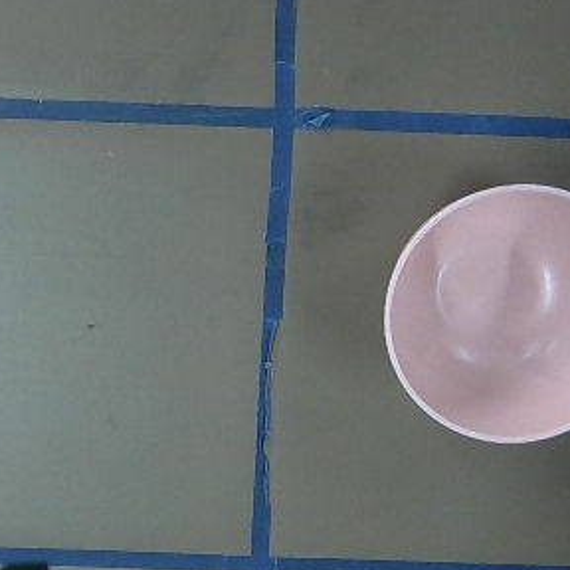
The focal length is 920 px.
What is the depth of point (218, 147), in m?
0.450
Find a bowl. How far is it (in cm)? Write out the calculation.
Position in the image: (521, 313)
Edges: (486, 189), (549, 438)
Apparent size = √((549 − 486)² + (438 − 189)²) = 257 px
Real size ≈ 11.9 cm
Depth = focal length × real size ÷ apparent size = 920 × 11.9 ÷ 257 = 42.6 cm
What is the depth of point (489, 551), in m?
0.490
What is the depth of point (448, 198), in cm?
45.7
